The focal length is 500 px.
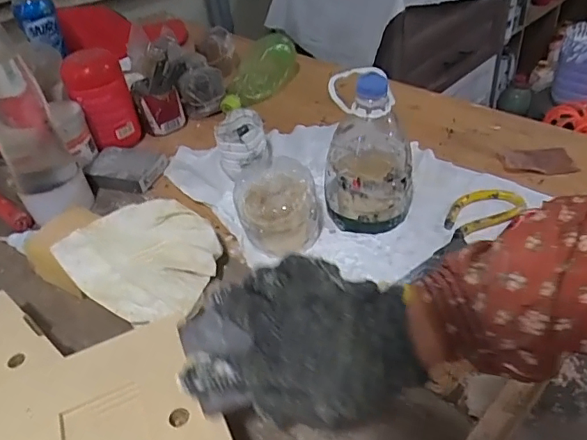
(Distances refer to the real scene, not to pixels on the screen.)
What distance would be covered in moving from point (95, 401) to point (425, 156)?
0.484 metres

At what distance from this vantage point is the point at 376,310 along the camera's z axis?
31.6cm

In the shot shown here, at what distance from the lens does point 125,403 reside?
14.66 inches

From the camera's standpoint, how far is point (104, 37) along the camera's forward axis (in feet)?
3.230

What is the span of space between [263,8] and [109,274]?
121.9 centimetres

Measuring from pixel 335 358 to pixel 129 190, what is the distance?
1.564 ft

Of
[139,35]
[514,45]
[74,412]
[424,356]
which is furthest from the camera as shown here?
[514,45]

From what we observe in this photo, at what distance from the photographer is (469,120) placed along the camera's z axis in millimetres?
732

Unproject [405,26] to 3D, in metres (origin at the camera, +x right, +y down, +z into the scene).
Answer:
(0.290, -0.501, 1.289)

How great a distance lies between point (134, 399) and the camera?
1.225 ft

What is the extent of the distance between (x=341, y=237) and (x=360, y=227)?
0.024 m

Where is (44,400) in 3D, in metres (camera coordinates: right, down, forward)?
(-0.190, 0.138, 0.382)

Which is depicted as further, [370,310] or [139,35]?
[139,35]

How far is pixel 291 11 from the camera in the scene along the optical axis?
1.423 meters

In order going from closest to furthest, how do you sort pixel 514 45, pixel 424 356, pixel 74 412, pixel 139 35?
pixel 424 356 < pixel 74 412 < pixel 139 35 < pixel 514 45

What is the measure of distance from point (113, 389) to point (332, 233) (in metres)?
0.291

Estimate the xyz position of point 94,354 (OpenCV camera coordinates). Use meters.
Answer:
(-0.164, 0.111, 0.411)

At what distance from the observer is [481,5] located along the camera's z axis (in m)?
1.440

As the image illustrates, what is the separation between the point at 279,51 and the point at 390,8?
0.473 m

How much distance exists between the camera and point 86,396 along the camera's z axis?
1.250 ft

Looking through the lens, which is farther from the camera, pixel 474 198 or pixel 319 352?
pixel 474 198

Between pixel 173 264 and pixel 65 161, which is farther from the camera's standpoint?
pixel 65 161

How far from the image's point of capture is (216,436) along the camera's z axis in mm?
341
